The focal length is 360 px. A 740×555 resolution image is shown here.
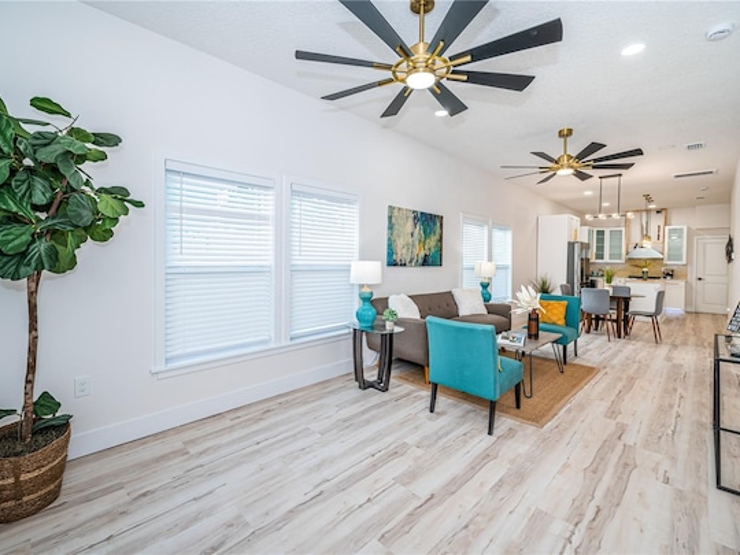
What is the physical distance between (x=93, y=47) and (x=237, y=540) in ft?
10.7

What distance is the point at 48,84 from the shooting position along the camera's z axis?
7.68ft

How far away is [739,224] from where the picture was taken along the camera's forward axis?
221 inches

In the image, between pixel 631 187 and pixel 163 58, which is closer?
pixel 163 58

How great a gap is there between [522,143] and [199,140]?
426 centimetres

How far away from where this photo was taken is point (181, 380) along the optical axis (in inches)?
117

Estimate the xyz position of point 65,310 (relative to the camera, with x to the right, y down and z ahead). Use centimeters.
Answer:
(-206, 22, 242)

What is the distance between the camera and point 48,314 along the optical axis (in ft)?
7.71

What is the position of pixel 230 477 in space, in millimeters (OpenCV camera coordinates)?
(-883, 1272, 2279)

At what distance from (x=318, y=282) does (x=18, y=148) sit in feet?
8.55

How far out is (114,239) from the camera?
2.60 m

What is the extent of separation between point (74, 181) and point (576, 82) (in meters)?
4.03

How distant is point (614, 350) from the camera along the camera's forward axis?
557 cm

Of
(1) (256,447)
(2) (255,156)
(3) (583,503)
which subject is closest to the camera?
(3) (583,503)

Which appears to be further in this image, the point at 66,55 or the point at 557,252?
the point at 557,252

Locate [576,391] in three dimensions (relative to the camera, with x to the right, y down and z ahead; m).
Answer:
(2.16, 1.19, 3.77)

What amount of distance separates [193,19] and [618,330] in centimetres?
750

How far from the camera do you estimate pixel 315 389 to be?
12.3 ft

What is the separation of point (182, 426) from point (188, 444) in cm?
33

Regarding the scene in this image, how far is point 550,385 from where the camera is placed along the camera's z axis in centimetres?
391

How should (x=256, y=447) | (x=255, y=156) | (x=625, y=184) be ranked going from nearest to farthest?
(x=256, y=447), (x=255, y=156), (x=625, y=184)

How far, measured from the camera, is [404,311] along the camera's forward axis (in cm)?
435
